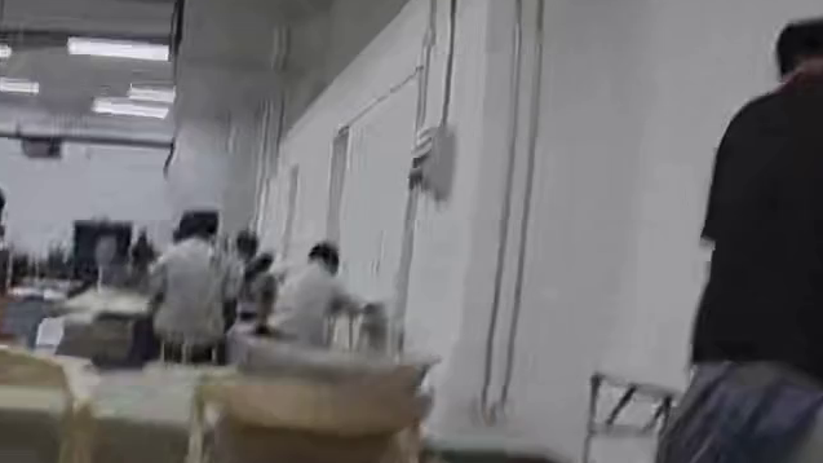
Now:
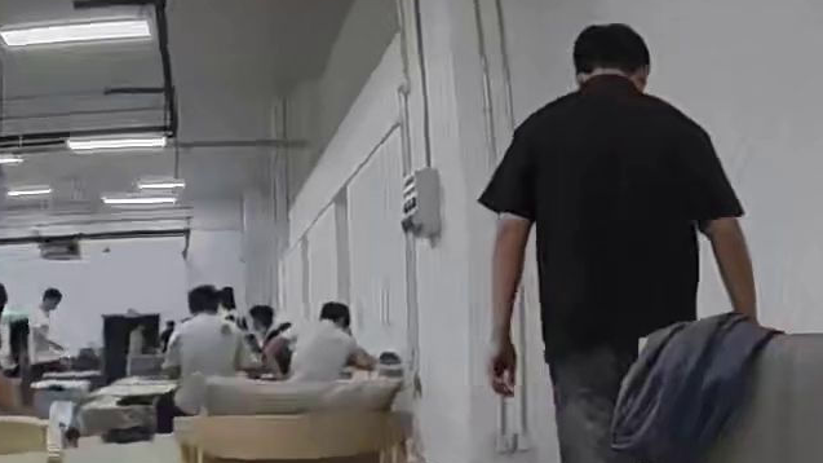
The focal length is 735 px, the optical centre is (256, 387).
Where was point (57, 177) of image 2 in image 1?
[48, 76]
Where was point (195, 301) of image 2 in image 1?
[185, 226]
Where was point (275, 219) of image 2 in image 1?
[265, 146]
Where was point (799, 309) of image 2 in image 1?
hidden
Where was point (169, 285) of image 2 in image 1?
[147, 198]
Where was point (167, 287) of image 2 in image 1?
[144, 200]
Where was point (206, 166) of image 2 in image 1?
[203, 83]
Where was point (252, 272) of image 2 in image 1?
[233, 195]
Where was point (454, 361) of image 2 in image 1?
[443, 321]
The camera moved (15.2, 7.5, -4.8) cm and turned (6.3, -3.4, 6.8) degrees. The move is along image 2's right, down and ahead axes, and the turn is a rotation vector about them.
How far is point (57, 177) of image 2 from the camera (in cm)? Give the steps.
Same point in image 1: (48, 76)
Lens distortion: too large to triangulate
Estimated depth ≈ 692.4 cm
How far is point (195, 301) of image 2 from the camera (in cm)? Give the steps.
Same point in image 1: (185, 226)
Lens distortion: small
Without the rotation = (185, 226) rotated by (-6.3, 3.4, -6.8) degrees = (216, 316)
Parallax in x = 216 - 195 = 21 px
Pixels from centre = 216 - 256 = -40 px
Depth = (focal length · move right - pixels from centre · move ahead) / parallax = (735 · 15.2 - (-40) · (-4.8)) / 21 = (11172 - 192) / 21 = 10980 / 21 = 522.9 cm
